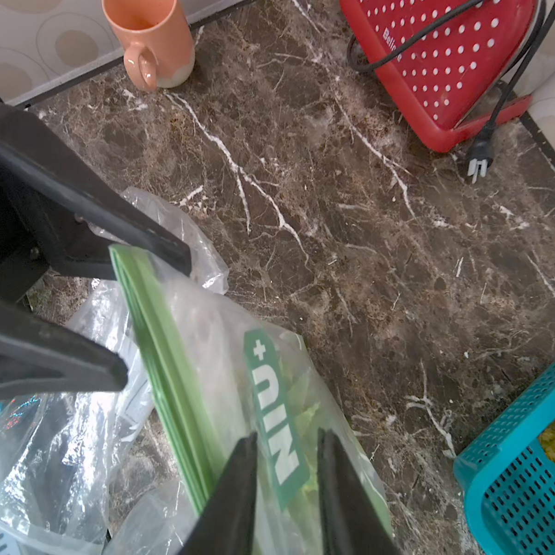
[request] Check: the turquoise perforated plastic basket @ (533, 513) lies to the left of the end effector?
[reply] No.
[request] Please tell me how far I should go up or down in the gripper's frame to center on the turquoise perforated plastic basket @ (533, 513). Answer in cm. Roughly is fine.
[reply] You'd move 30 cm down.
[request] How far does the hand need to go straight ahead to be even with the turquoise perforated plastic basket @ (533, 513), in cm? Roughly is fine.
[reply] 14 cm forward.
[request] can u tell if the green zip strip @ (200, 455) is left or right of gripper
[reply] The green zip strip @ (200, 455)? left.
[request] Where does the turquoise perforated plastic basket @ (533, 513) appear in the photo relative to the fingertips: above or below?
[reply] In the photo, the turquoise perforated plastic basket @ (533, 513) is below the fingertips.
